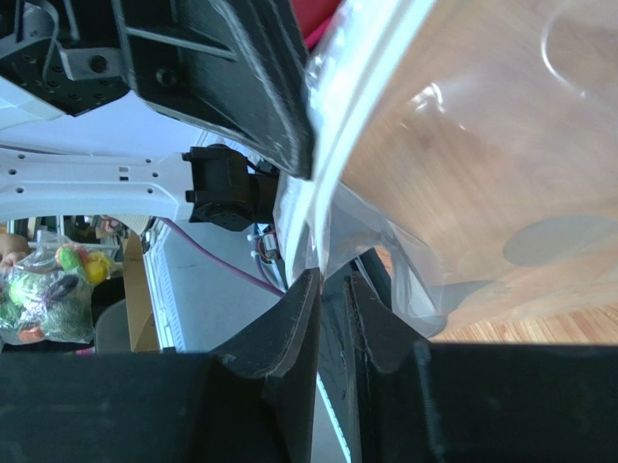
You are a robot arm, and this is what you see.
Can you tell if the surface at 105,86 is more than 55 cm away from the camera? Reply YES or NO. Answer: NO
Can you tell if the surface at 14,49 is more than 46 cm away from the camera? Reply YES or NO. Answer: NO
Can you tell if the surface at 615,271 is more than 21 cm away from the camera? Reply YES or NO. Answer: YES
Can you tell if the surface at 526,278 is more than 20 cm away from the camera? Reply YES or NO. Answer: YES
Can you tell if the surface at 248,110 is more than 29 cm away from the camera? Reply YES or NO. Answer: NO
Can you tell if the surface at 51,132 is more than 100 cm away from the camera? Reply YES or NO. Answer: NO
Guess how far the surface at 327,197 is from the lens. Answer in a sentence. Answer: The depth of the surface at 327,197 is 11.3 cm.
